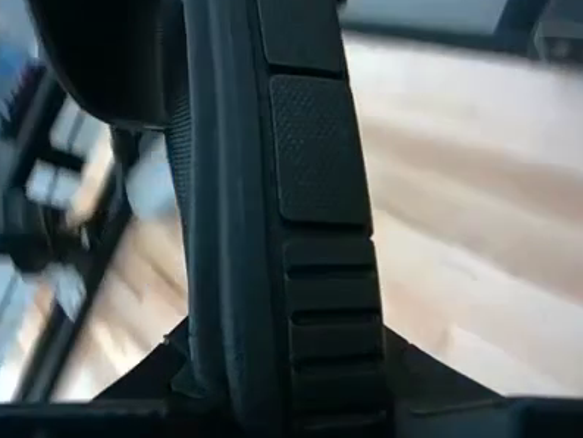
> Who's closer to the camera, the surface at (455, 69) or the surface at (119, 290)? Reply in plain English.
That would be the surface at (455, 69).
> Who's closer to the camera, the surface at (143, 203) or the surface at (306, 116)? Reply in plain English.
That would be the surface at (306, 116).
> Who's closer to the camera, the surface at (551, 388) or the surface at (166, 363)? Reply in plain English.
That would be the surface at (166, 363).
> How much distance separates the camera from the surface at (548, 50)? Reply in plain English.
Roughly 33.0 centimeters.
